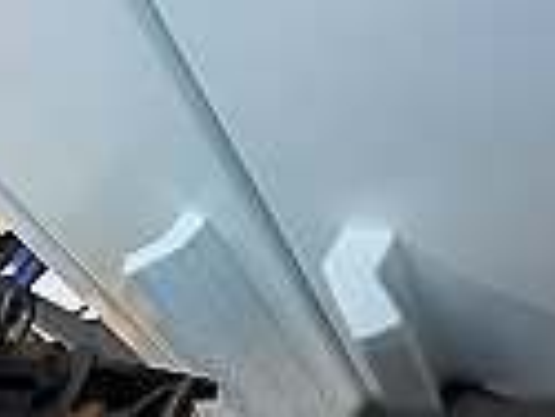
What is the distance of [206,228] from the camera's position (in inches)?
5.48

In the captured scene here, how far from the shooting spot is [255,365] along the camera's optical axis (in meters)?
0.167

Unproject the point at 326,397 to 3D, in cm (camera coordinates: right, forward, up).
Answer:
(2.3, 18.7, -9.1)

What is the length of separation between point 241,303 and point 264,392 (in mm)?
48

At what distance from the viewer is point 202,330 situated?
0.152 m

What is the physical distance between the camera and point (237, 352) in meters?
0.162

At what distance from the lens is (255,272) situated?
14.9cm

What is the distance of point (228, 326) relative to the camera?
0.156 meters

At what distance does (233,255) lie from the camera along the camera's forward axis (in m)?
0.148

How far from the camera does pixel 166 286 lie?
0.459 feet

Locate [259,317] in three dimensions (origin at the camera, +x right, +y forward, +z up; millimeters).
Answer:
(-8, 161, -45)

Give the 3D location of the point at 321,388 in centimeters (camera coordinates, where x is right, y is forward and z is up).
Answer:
(2.1, 18.3, -8.5)

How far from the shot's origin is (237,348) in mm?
161
